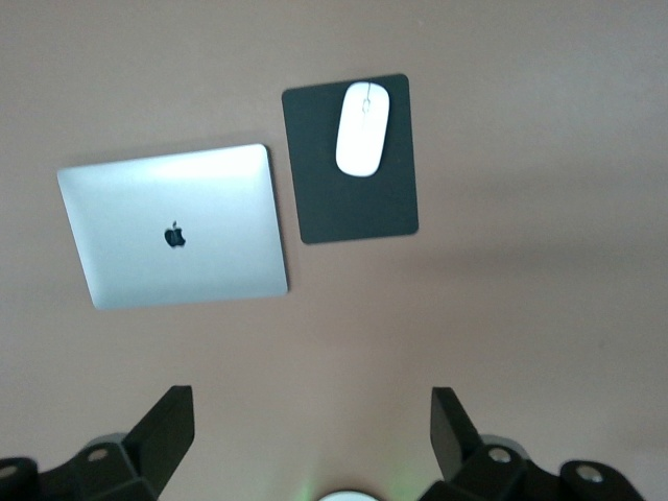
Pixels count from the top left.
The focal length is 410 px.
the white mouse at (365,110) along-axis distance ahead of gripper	357 millimeters
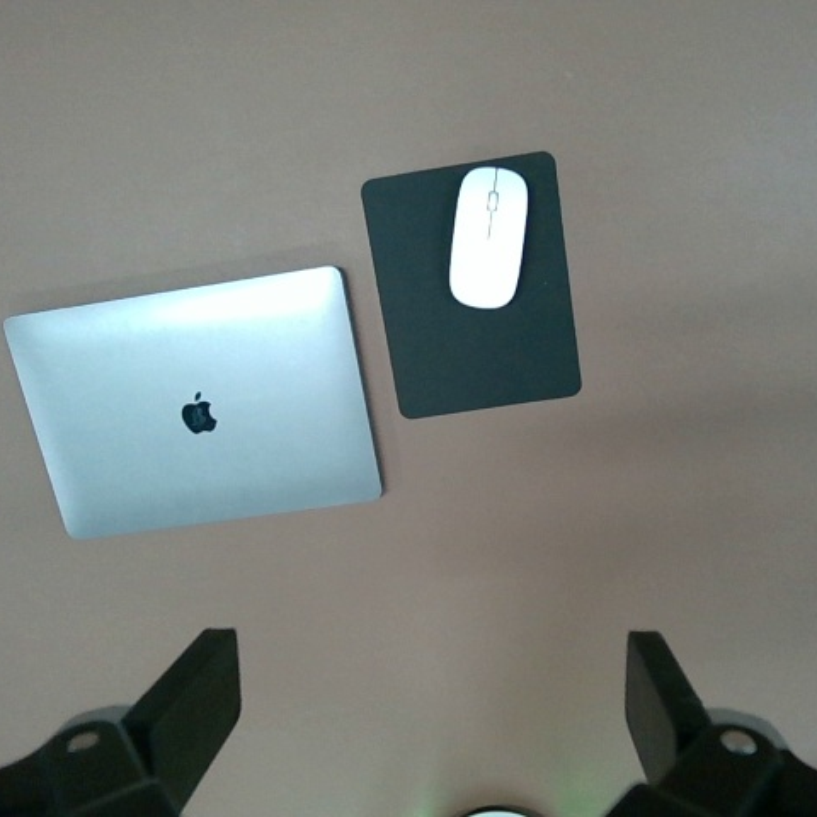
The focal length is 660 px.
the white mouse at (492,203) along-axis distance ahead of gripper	390 millimeters
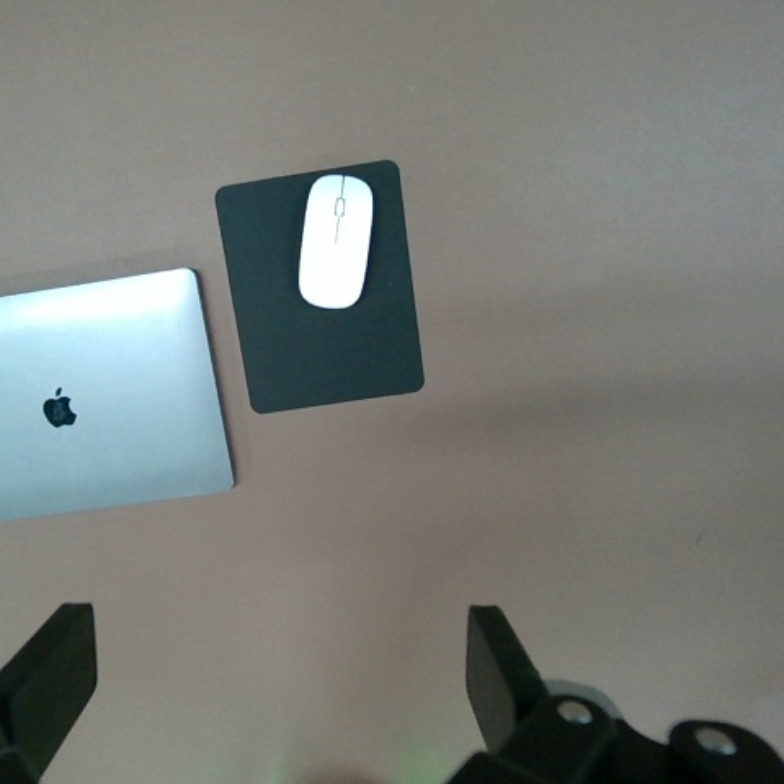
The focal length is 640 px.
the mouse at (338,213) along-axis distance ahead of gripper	396 millimeters
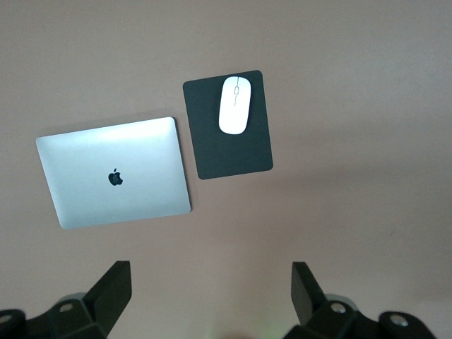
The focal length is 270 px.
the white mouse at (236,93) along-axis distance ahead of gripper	396 millimeters
